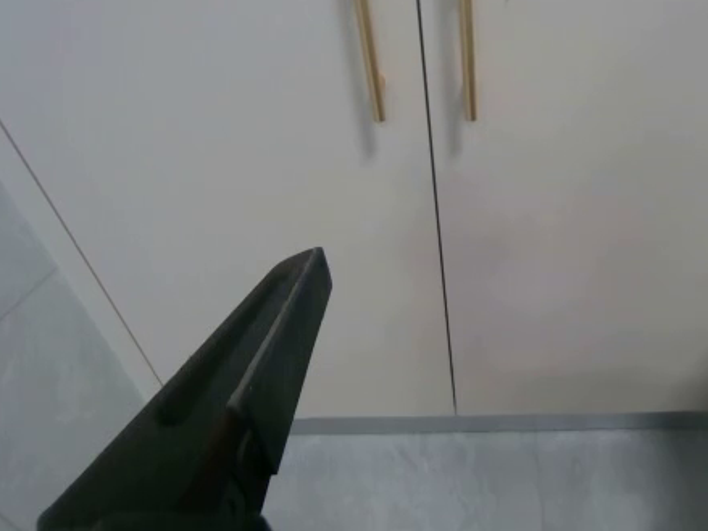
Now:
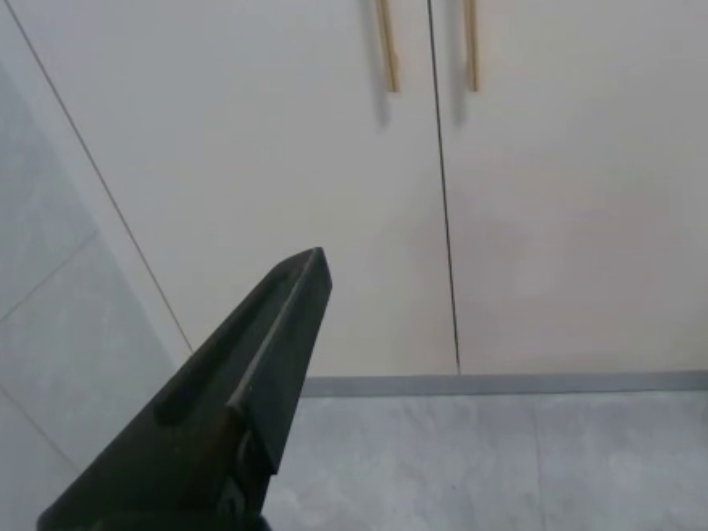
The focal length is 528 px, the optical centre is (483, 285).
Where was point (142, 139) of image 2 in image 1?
[100, 172]
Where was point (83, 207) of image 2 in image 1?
[37, 244]
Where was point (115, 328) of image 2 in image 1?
[77, 374]
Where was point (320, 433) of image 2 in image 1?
[306, 476]
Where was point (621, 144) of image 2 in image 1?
[636, 176]
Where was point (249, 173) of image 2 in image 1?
[220, 208]
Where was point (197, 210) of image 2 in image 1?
[165, 247]
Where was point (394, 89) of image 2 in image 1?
[381, 118]
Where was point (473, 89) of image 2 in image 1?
[470, 118]
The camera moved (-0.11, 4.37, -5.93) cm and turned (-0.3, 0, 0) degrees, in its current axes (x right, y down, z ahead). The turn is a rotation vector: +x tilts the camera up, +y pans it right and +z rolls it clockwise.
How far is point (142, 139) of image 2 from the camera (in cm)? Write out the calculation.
Match in image 1: (100, 172)
Lens distortion: small
Corrected for the turn = (100, 172) rotated by (0.3, 0, 0) degrees = (100, 169)
Shift in x = 100 - 142 = -42 px
Pixels from centre = 100 - 483 = -383 px
Depth = (focal length * move right - pixels from centre * move ahead) / shift = (528 * (-0.11) - (-383) * (-5.93)) / (-42) = (-58.08 - 2271.19) / (-42) = -2329.27 / (-42) = 55.5 cm
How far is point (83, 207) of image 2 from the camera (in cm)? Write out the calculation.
Match in image 1: (37, 244)
Lens distortion: small
Corrected for the turn = (37, 244) rotated by (0.3, 0, 0) degrees = (37, 241)
Shift in x = 37 - 83 = -46 px
Pixels from centre = 37 - 483 = -446 px
Depth = (focal length * move right - pixels from centre * move ahead) / shift = (528 * (-0.11) - (-446) * (-5.93)) / (-46) = (-58.08 - 2644.78) / (-46) = -2702.86 / (-46) = 58.8 cm
